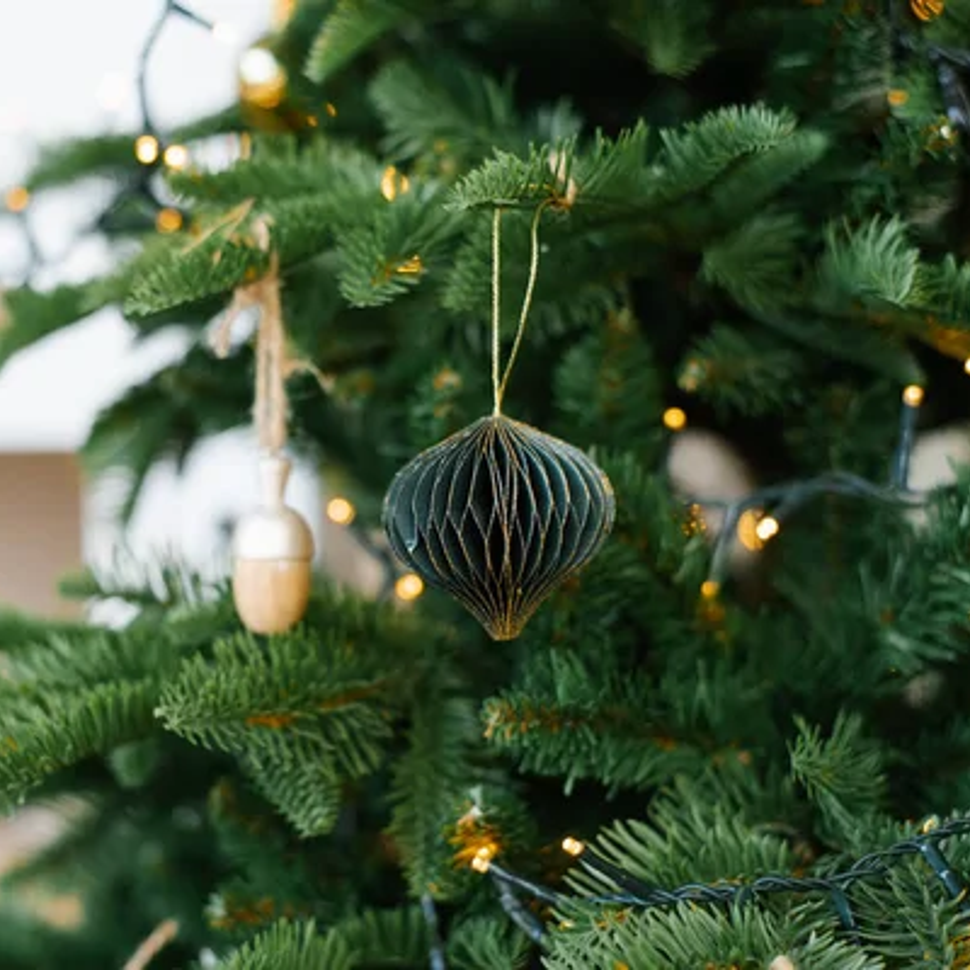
* **further back: the twine hanger at <265, 345> or the dark green paper ornament at <500, 508>:** twine hanger
* **depth at the green fir branch at <23, 745> (cm):** 64.6
* **true distance the dark green paper ornament at <500, 508> to the green fir branch at <23, 745> (cm):** 18.1
* **the gold hanging string at <522, 314> depth (cm):** 62.5
* **depth of pixel <672, 537> (cm):** 67.0
* **pixel <238, 731> observed depth (cm):** 65.7
